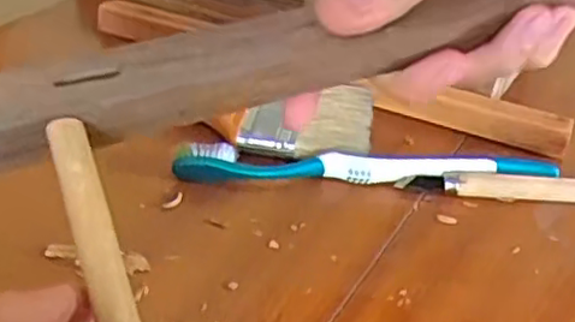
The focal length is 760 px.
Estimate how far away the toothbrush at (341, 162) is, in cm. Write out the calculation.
Edges: (171, 162), (559, 168)
Physical size across the view ≈ 18.9 cm
Size in pixels = √((559 − 171)² + (168 − 162)²) = 388 px
Depth = focal length × physical size ÷ size in pixels = 760 × 18.9 ÷ 388 = 37.0 cm
